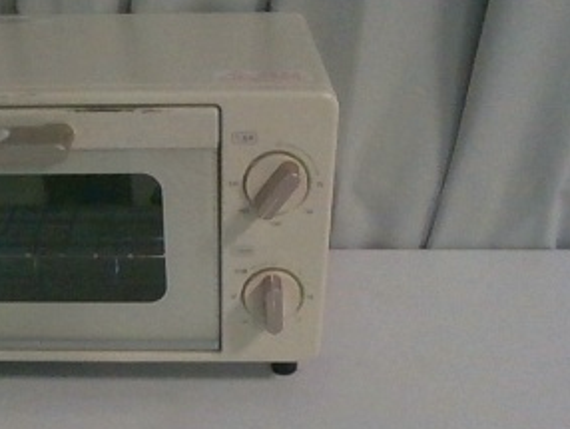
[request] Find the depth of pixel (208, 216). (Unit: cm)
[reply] 42.6 centimetres
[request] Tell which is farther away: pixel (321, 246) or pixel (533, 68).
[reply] pixel (533, 68)
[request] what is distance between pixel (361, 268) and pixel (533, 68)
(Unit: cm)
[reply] 21.1 centimetres
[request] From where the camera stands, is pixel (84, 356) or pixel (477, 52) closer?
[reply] pixel (84, 356)
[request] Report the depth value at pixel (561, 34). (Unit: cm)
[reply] 56.3 centimetres
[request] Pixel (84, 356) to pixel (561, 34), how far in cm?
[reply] 37.5 centimetres
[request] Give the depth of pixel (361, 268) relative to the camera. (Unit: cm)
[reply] 69.2 centimetres
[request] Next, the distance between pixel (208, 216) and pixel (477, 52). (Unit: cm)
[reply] 25.8 centimetres
